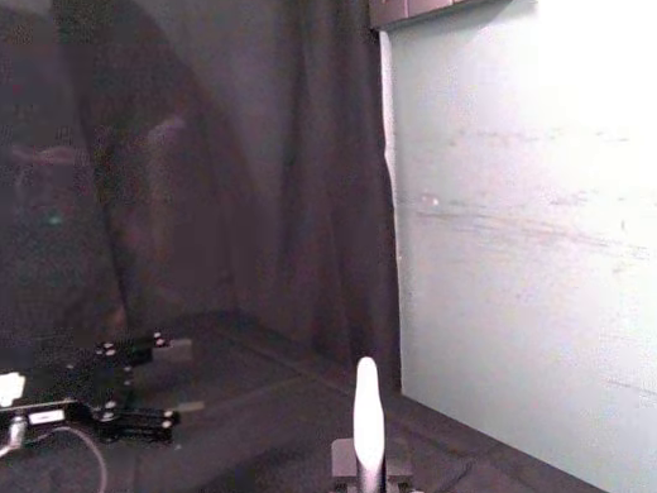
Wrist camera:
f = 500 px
[INFO] the spot at column 20, row 33 camera distance: 70.0 centimetres
[INFO] the spot at column 278, row 175 depth from viewpoint: 90.0 centimetres
[INFO] measured depth of the spot at column 60, row 272: 78.5 centimetres
